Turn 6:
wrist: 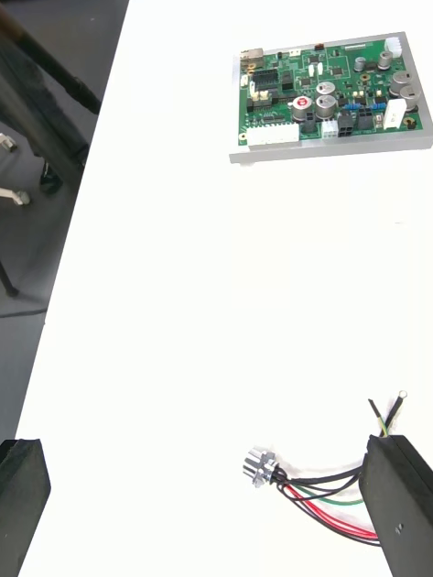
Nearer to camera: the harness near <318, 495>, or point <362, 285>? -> The harness near <318, 495>.
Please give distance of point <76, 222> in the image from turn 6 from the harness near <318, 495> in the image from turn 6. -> Approximately 49.5 centimeters.
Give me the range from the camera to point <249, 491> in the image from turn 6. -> Approximately 36.9 centimeters.
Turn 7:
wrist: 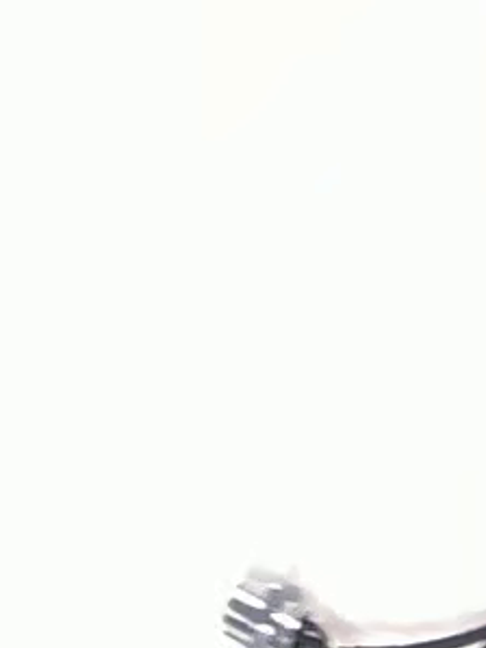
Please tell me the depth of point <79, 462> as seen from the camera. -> Approximately 42.7 centimeters.
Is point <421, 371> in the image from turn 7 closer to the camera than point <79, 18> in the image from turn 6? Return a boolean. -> True
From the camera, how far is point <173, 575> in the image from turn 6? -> Approximately 34.8 centimeters.
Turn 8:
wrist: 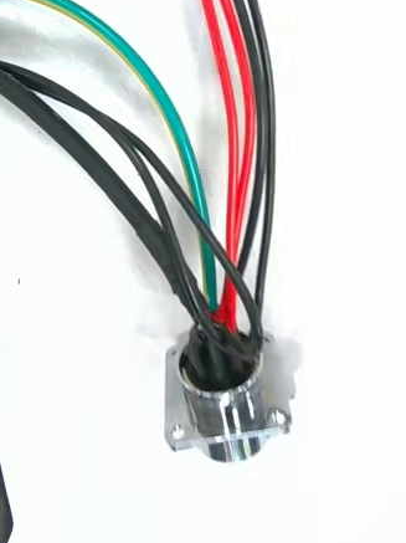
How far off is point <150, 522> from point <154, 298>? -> Approximately 8.7 centimeters.
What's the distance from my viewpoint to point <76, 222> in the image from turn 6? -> Approximately 56.5 centimeters.
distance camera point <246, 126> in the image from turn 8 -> Approximately 11.9 centimeters.
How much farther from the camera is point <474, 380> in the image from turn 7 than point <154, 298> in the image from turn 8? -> 28.0 centimeters.
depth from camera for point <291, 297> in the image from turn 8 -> Approximately 14.1 centimeters.
